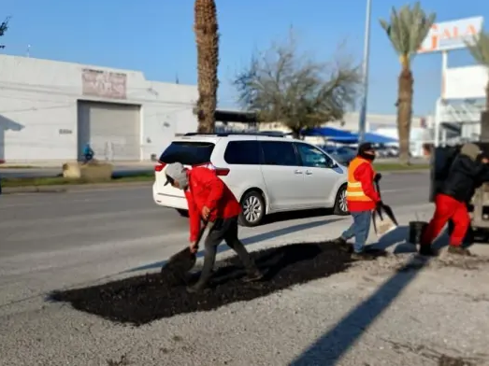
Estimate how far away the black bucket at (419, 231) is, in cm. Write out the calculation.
Edges: (417, 221), (417, 244)
Physical size ≈ 35.8 cm
Size in pixels = 244 - 221 = 23 px
Focal length ≈ 580 px
Distance from the camera = focal length · physical size / size in pixels = 580 · 35.8 / 23 = 902.8 cm
